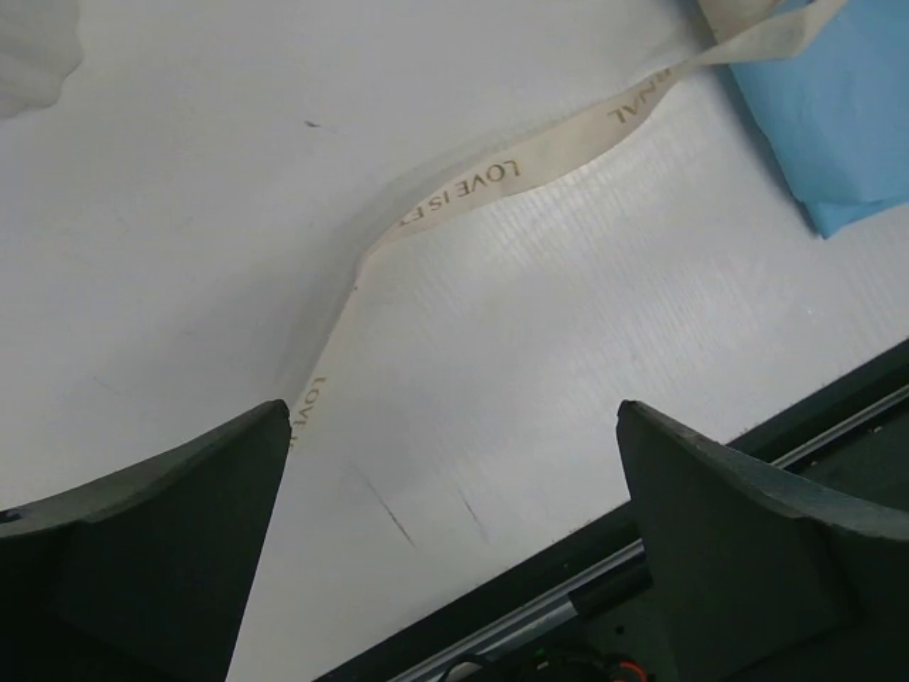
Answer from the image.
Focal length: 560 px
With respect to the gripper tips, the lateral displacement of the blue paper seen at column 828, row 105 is 17.6 cm to the right.
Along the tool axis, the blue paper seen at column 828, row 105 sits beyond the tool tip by 17.2 cm.
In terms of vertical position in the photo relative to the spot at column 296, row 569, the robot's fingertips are further up.
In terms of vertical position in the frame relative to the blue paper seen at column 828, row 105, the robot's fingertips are further down.
